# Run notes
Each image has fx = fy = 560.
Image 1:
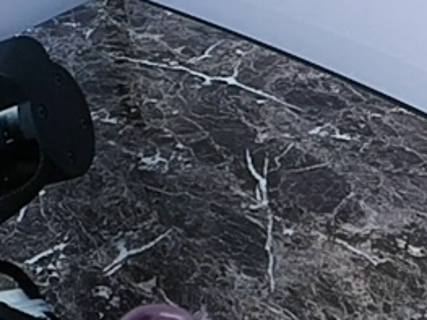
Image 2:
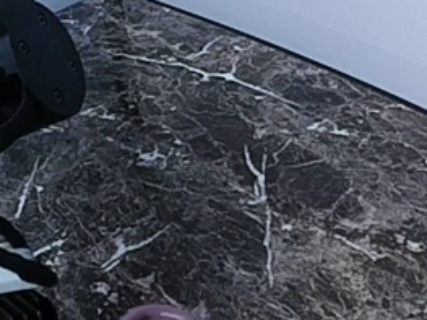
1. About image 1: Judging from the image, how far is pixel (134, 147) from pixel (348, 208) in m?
about 0.226 meters
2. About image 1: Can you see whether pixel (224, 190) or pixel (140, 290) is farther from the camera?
pixel (224, 190)
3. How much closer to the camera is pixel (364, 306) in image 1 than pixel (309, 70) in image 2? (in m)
0.252 meters
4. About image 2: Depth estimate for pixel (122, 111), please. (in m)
about 0.613 meters
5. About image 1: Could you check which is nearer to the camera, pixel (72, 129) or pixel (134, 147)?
pixel (72, 129)
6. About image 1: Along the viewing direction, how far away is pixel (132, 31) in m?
about 0.777 meters
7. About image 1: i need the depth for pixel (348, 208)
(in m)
about 0.482 meters
